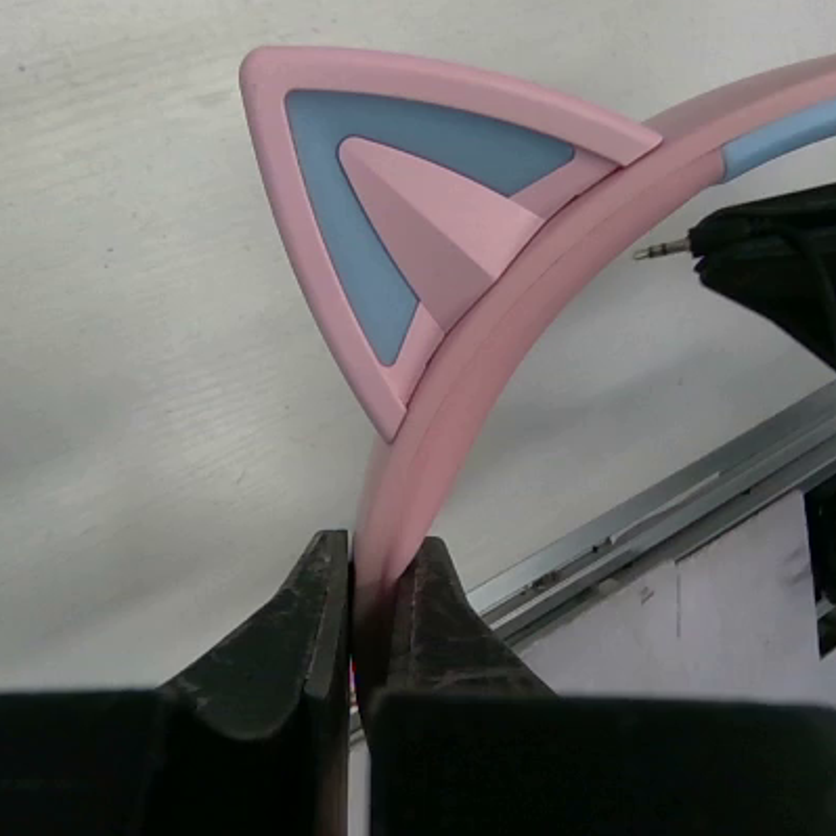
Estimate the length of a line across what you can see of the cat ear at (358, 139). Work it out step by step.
Real span ~ 4.0 cm
Endpoints: (258, 49), (504, 270)
Span in the image = sqrt((504 - 258)**2 + (270 - 49)**2) = 331 px
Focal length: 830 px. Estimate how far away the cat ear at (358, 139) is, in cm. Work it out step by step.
Distance = focal length * real span / span in the image = 830 * 4.0 / 331 = 10.0 cm
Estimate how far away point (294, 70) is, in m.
0.098
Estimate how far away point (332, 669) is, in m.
0.089
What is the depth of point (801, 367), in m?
0.418
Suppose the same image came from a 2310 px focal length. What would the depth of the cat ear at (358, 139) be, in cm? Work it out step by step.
Distance = focal length * real span / span in the image = 2310 * 4.0 / 331 = 27.9 cm
